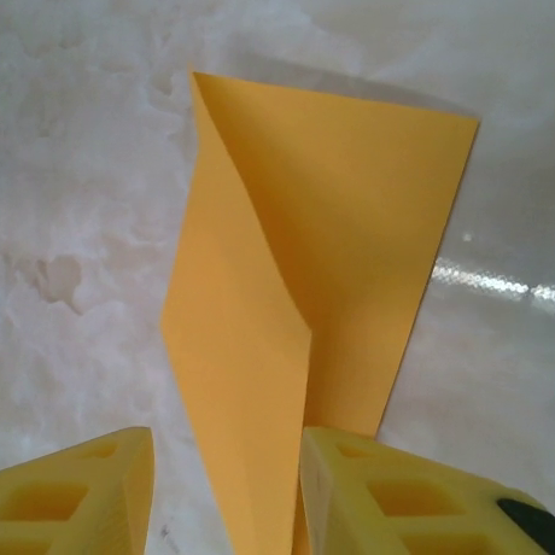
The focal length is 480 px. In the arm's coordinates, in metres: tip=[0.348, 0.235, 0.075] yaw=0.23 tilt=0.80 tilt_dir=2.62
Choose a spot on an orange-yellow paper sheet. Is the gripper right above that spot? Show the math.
Orange-yellow paper sheet: at (320, 199)
Where the gripper would land: (354, 396)
Gap right in the picture ≈ -0.007 m
Gap up in the picture ≈ 0.061 m
Picture right, in the arm's axes = (cos(yaw), sin(yaw)) = (cos(0.23), sin(0.23)) = (0.974, 0.228)
Picture up, in the arm's axes = (-sin(yaw), cos(yaw)) = (-0.228, 0.974)
Move = gap right · picture right + gap up · picture up = -0.007 · (0.974, 0.228) + 0.061 · (-0.228, 0.974) = (-0.021, 0.058) m
Goal = tip + move = (0.348, 0.235) + (-0.021, 0.058) = (0.327, 0.293) m
Length of the move = √((-0.021)² + 0.058²) = 0.062 m
Lined up (within 0.02 m)? 0.062 ≥ 0.02, so no
